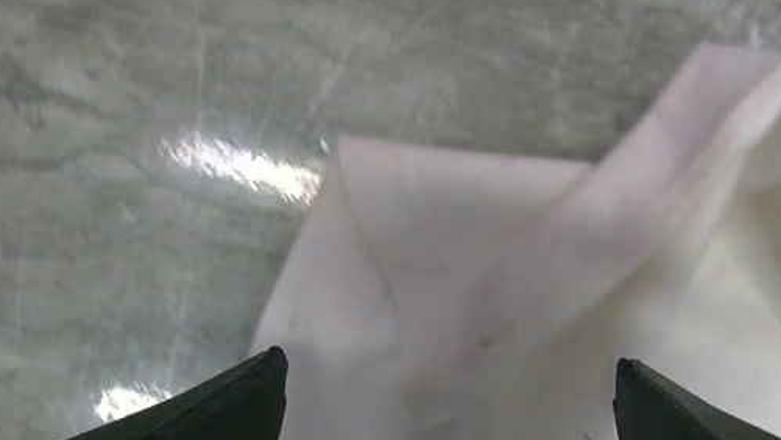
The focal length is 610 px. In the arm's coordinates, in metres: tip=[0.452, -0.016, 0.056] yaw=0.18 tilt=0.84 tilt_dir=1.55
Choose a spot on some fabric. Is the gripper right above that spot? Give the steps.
Fabric: pixel (463, 297)
Going straight down, the gripper lands at: (430, 351)
Gap right in the picture: about 0.010 m
Gap up in the picture: about 0.015 m
Picture right, in the arm's axes = (cos(yaw), sin(yaw)) = (cos(0.18), sin(0.18)) = (0.984, 0.179)
Picture up, in the arm's axes = (-sin(yaw), cos(yaw)) = (-0.179, 0.984)
Move = gap right * picture right + gap up * picture up = 0.010 * (0.984, 0.179) + 0.015 * (-0.179, 0.984) = (0.007, 0.017) m
New position = tip + move = (0.452, -0.016) + (0.007, 0.017) = (0.459, 0.001) m
Length of the move = sqrt(0.007^2 + 0.017^2) = 0.018 m
Lined up (within 0.02 m)? 0.018 < 0.02, so yes
